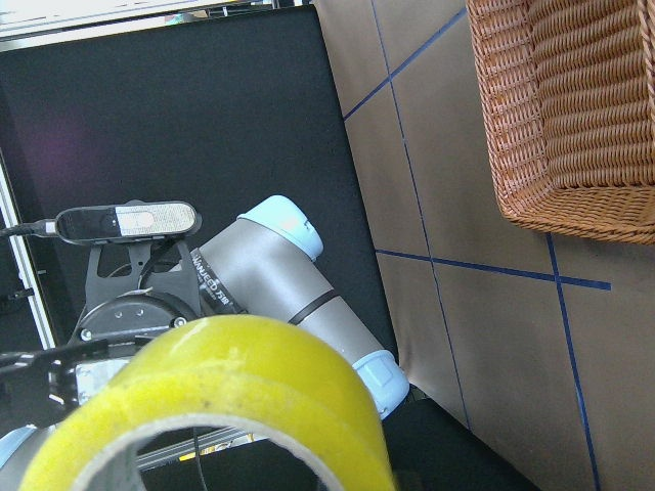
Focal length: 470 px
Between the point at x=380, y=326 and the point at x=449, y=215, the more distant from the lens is the point at x=380, y=326.
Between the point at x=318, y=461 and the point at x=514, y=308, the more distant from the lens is the point at x=514, y=308.
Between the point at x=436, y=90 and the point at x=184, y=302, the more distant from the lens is the point at x=436, y=90.
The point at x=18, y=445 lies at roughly 295 mm from the camera.
